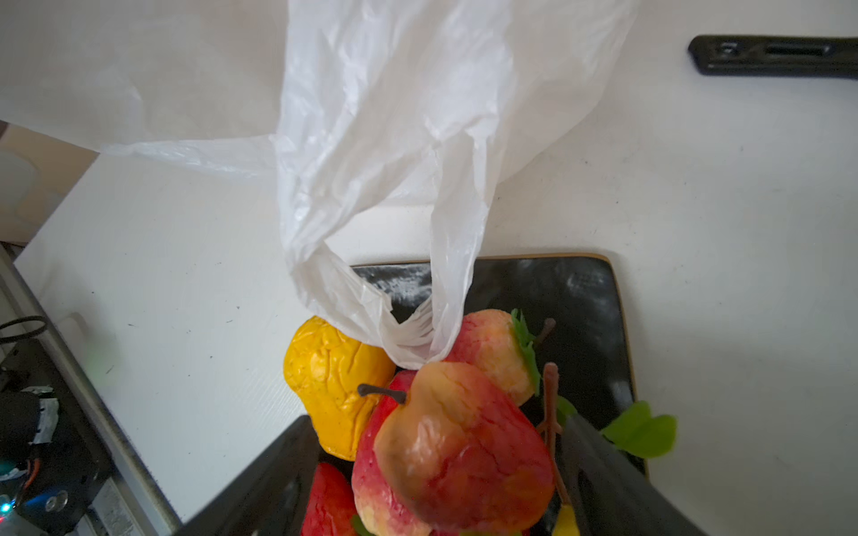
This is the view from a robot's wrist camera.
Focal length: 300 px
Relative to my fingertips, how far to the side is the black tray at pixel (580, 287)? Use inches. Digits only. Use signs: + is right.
+3.5
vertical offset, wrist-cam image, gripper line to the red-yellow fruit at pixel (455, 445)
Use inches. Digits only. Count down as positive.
+0.6
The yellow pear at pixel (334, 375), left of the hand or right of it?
left
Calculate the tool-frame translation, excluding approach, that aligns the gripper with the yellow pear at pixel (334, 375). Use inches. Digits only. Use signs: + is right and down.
(-2.1, +1.3)
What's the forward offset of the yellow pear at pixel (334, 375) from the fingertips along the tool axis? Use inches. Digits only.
2.1
